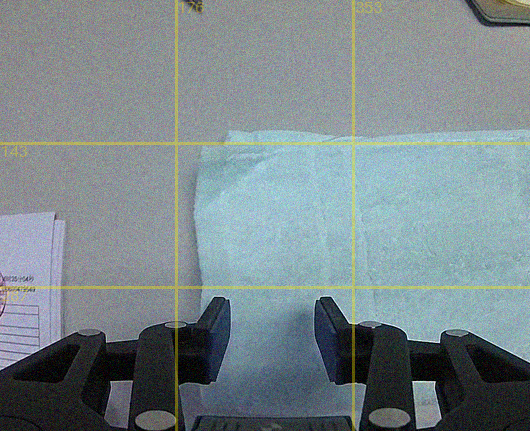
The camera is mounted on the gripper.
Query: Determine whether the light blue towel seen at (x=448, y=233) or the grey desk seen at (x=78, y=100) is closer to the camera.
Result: light blue towel
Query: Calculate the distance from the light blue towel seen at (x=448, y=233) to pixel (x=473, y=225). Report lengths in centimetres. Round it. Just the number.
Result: 2
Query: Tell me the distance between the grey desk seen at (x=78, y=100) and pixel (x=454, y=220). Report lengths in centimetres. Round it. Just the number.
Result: 25
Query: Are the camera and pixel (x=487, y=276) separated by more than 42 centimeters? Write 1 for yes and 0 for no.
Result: 0
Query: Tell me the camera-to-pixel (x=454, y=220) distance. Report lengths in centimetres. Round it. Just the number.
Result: 21
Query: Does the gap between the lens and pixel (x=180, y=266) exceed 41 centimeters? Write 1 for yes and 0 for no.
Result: 0
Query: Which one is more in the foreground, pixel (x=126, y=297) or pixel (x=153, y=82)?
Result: pixel (x=126, y=297)
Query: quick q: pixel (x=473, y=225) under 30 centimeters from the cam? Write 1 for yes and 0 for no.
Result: 1
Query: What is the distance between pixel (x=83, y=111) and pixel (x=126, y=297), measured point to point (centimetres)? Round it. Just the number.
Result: 13
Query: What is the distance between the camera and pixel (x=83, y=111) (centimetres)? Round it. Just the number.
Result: 24
